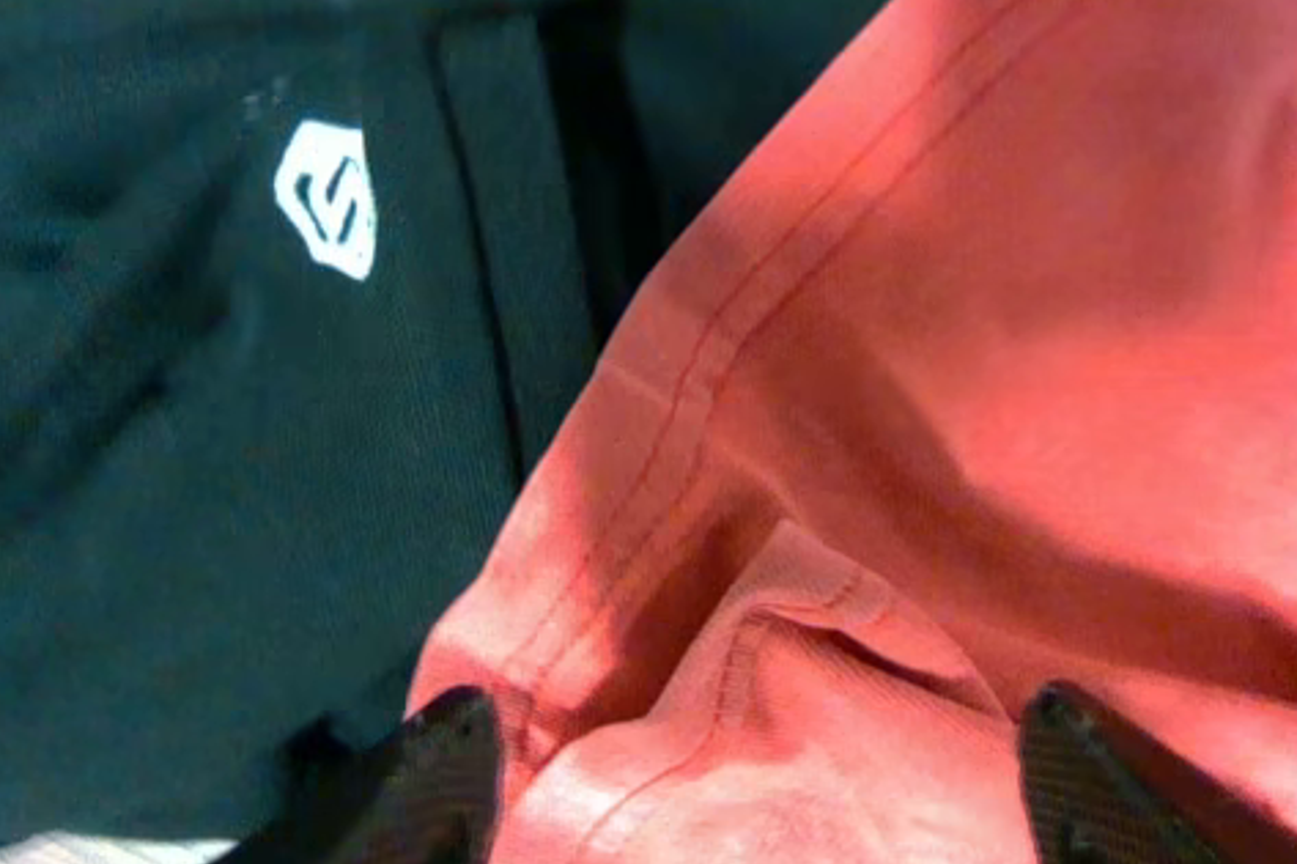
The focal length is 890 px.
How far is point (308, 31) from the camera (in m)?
0.138
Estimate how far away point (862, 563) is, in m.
0.138
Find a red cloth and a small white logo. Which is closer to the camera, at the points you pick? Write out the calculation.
Red cloth: at (1114, 388), depth ≈ 14.6 cm
Small white logo: at (322, 176), depth ≈ 11.6 cm
Depths: 11.6 < 14.6
Answer: small white logo
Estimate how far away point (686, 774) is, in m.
0.130
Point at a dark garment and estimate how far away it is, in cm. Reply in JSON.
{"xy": [217, 437], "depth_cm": 12.6}
